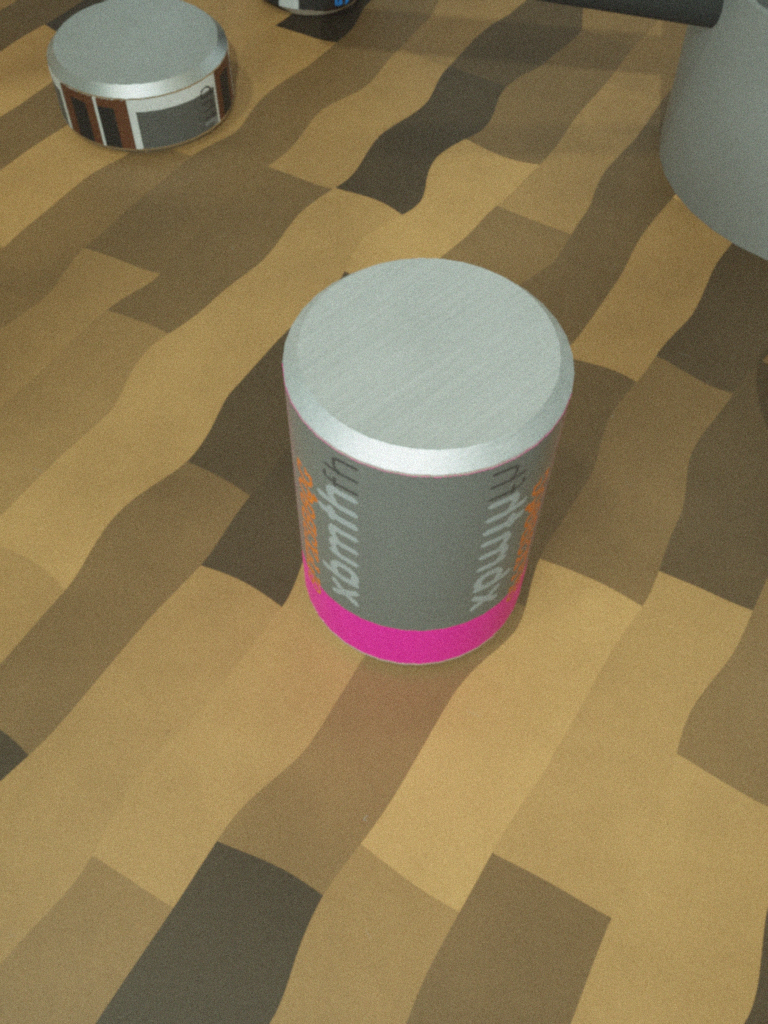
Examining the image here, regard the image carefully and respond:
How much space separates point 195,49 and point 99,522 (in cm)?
24.6

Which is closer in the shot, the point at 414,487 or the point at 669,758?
the point at 414,487

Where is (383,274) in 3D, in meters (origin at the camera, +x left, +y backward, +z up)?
(0.000, -0.257, 0.063)

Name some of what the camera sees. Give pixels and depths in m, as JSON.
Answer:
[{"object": "can", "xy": [141, 74], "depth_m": 0.439}]

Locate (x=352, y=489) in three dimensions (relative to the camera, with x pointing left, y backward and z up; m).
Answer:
(0.008, -0.238, 0.006)

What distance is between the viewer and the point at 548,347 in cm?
24.2

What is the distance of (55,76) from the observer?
1.462 feet

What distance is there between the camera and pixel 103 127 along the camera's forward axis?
0.450 m

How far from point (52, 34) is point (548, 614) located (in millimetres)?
423

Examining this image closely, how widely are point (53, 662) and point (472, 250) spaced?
24.8 cm

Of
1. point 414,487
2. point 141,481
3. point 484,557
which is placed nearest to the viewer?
point 414,487

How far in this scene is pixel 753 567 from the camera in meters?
0.336

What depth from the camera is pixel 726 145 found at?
0.408m

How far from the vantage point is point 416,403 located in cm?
23.1

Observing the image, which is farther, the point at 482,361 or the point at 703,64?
the point at 703,64

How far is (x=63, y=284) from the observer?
41.1cm

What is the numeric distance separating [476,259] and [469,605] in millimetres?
198

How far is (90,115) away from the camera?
1.467ft
